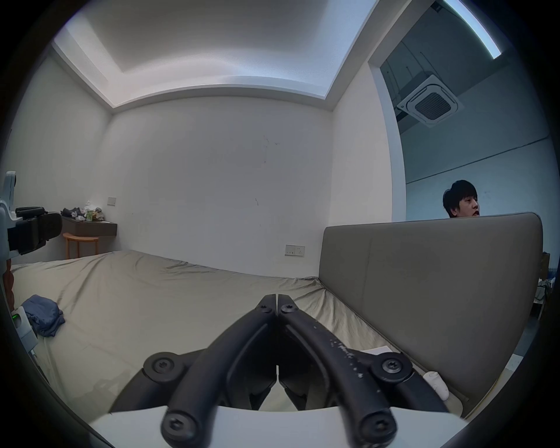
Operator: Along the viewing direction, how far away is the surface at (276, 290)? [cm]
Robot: 111.3 cm
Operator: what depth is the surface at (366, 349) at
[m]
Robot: 0.451 m
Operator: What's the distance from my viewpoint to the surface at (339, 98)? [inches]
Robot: 54.0 in
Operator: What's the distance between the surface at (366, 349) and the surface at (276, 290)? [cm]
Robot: 74.8 cm
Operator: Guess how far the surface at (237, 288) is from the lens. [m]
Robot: 1.029 m
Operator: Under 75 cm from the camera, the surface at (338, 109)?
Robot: No
